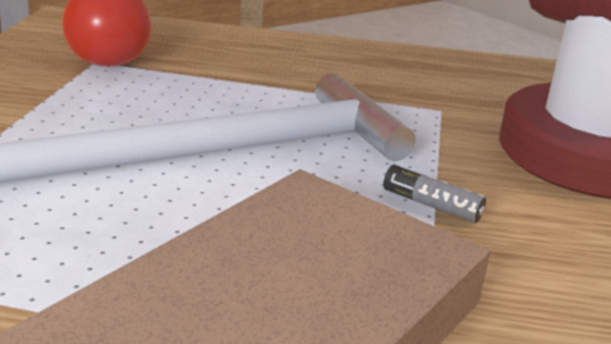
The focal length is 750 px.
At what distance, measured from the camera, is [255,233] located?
1.265 feet

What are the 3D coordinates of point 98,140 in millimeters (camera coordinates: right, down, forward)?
(-135, -21, 488)

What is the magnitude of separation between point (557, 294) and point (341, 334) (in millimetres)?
156

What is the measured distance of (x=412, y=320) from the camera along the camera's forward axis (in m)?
0.334

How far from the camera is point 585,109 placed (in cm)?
52.7

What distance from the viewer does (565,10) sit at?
52.0 centimetres

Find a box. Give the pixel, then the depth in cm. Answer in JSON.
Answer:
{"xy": [240, 324], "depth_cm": 32.3}

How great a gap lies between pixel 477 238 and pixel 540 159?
103 millimetres

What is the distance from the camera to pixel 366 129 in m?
0.554

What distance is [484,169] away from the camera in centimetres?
54.6

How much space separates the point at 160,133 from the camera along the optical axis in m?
0.505

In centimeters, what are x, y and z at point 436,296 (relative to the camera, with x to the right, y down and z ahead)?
(6.1, 5.7, 35.0)

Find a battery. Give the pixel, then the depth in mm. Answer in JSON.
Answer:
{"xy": [434, 193], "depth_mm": 480}

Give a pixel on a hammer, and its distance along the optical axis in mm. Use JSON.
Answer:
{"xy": [168, 141], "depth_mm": 506}

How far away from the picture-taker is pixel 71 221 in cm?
44.4
